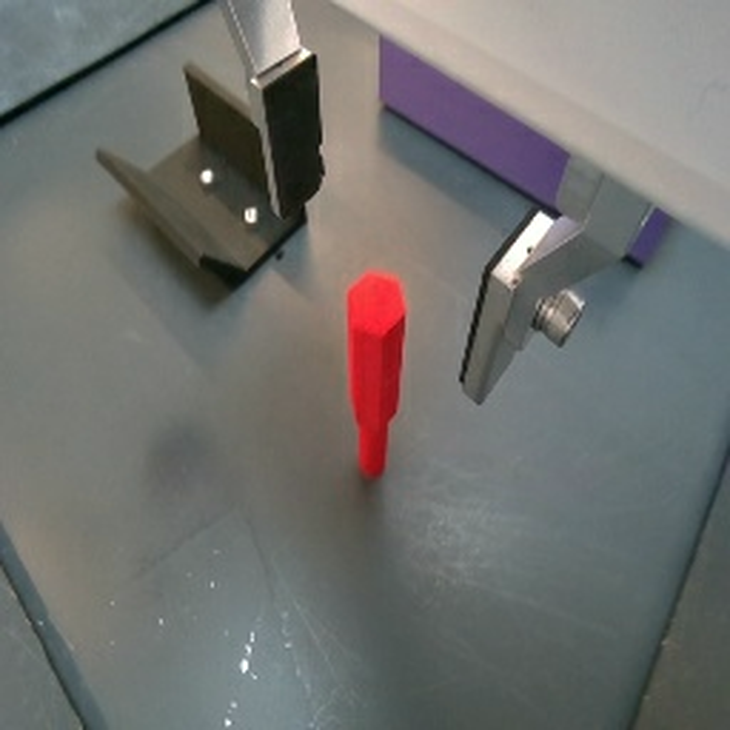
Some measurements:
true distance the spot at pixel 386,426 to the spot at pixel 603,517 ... 121 millimetres
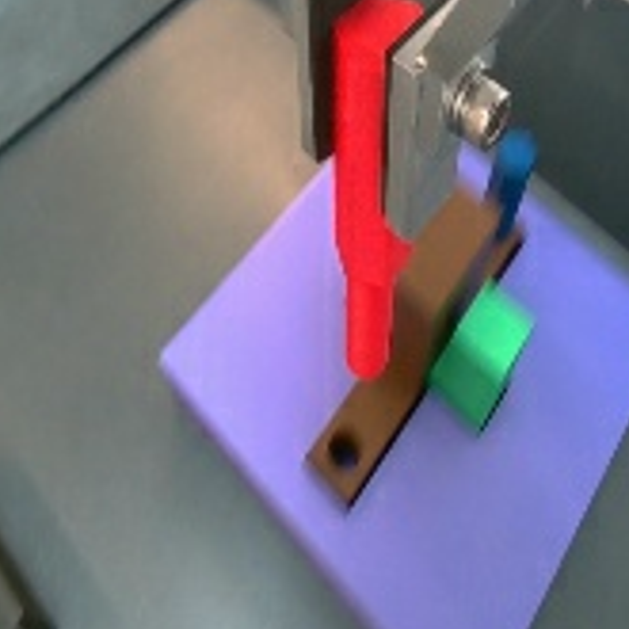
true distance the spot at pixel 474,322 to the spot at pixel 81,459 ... 259 millimetres
